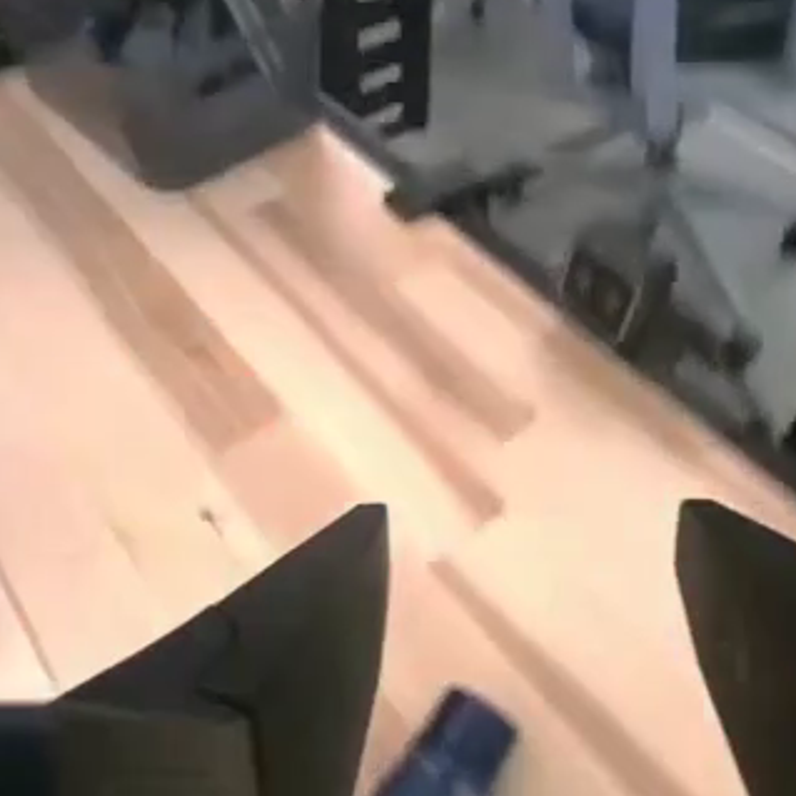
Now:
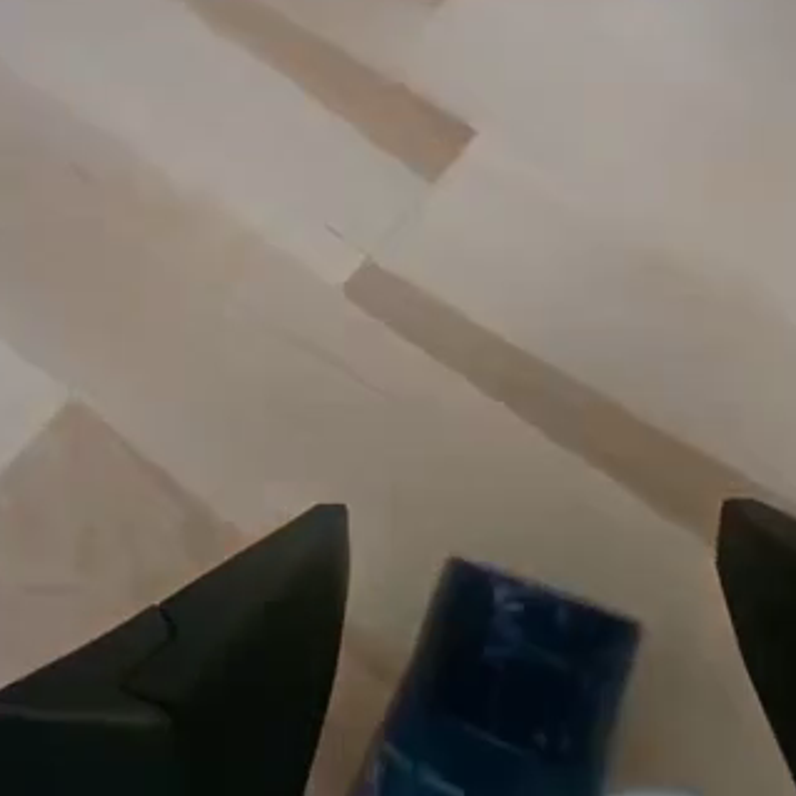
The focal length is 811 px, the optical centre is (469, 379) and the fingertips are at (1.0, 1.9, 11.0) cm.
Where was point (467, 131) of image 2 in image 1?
[504, 505]
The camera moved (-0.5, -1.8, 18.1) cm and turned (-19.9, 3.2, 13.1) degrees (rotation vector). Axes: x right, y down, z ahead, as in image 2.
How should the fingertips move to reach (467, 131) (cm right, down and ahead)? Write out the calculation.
Match in image 1: (504, 505)
Lens distortion: small
Corrected for the turn = (504, 505) rotated by (19.9, -3.2, -13.1) degrees = (454, 217)
Shift in y = 217 - 131 = 86 px
Pixels from centre = 217 - 379 = -162 px
Depth = (focal length * move down - pixels from centre * move ahead) / shift = (811 * (-1.8) - (-162) * 18.1) / 86 = (-1459.8 - (-2932.2)) / 86 = 1472.4 / 86 = 17.1 cm
Right of the camera = (x - centre x) * depth / focal length = (467 - 469) * 17.1 / 811 = 0.0 cm
Down from the camera = (y - centre y) * depth / focal length = (131 - 379) * 17.1 / 811 = -5.2 cm
From the fingertips = (right, down, depth) - fingertips = (0.0, -5.2, 17.1) - (1.0, 1.9, 11.0) = (-1.0, -7.1, 6.1) cm
Is that point where the fingertips would close? no
